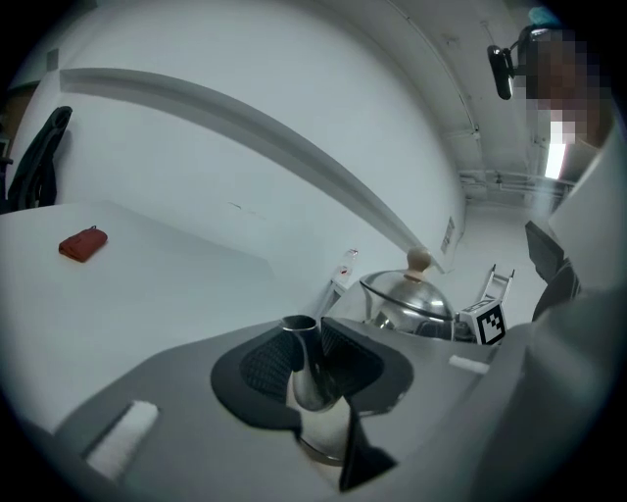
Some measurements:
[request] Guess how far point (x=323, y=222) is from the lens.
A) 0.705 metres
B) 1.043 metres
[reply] B
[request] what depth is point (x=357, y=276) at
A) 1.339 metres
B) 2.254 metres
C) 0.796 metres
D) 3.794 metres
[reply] A
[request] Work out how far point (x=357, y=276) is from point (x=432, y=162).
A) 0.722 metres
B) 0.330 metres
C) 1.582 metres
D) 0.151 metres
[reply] C
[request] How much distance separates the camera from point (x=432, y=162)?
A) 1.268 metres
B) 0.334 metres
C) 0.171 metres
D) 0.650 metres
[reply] A
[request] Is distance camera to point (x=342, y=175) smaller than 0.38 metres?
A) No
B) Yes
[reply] A
